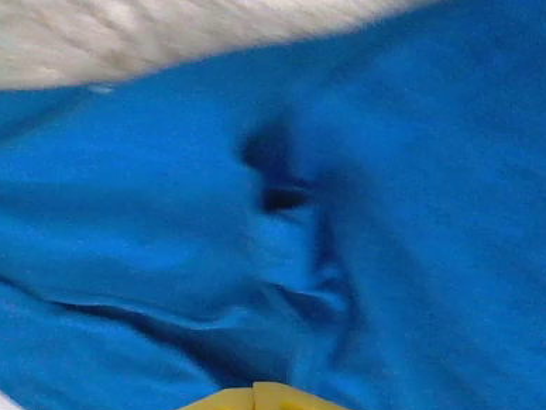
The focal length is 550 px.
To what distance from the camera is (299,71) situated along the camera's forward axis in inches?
6.28

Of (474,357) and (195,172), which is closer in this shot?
(474,357)

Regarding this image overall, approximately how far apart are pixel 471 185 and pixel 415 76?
30 mm

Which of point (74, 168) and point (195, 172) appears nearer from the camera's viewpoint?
point (195, 172)

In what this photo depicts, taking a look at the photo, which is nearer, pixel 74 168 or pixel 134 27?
pixel 134 27

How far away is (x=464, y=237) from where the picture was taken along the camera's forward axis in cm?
14.5

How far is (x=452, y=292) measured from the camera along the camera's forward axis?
15.6cm

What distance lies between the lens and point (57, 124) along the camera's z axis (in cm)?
23.9

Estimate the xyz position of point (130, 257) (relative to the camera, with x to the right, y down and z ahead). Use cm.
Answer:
(-6.4, 2.3, 24.5)

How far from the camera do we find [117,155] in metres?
0.227

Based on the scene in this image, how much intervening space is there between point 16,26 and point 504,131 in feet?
0.721

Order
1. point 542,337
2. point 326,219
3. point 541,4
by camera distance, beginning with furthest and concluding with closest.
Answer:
point 326,219 → point 542,337 → point 541,4

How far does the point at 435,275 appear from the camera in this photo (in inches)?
6.16

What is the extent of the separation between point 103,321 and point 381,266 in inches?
6.43

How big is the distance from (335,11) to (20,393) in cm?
34.7

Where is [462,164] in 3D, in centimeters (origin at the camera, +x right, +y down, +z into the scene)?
(4.6, -1.0, 13.8)

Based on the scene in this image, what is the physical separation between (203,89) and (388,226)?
77mm

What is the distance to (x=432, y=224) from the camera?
5.86 inches

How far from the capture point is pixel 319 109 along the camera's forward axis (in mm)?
159

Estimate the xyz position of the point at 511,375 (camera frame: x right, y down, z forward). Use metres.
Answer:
(0.066, 0.047, 0.154)

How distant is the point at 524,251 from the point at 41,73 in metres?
0.214

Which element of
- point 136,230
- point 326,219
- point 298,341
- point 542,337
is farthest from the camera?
point 136,230

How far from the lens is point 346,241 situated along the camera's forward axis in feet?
0.547
